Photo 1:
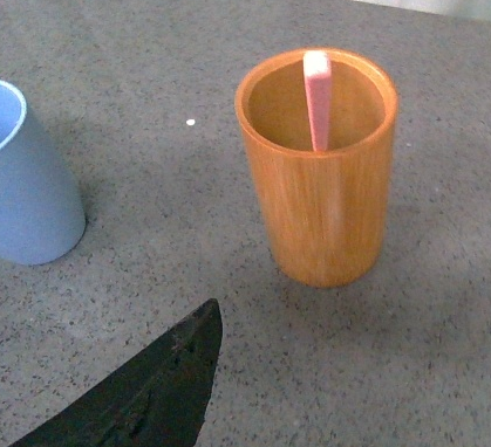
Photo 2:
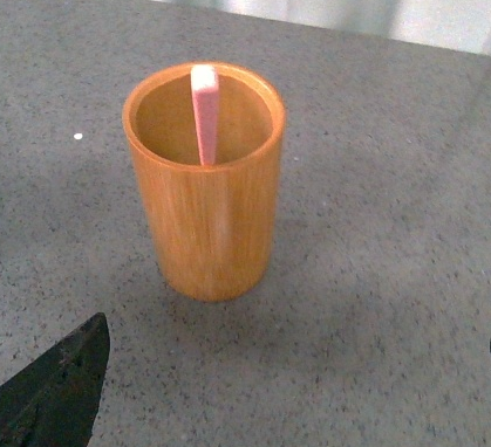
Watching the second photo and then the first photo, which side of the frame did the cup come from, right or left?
left
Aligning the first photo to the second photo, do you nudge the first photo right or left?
left
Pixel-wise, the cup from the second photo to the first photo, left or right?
right
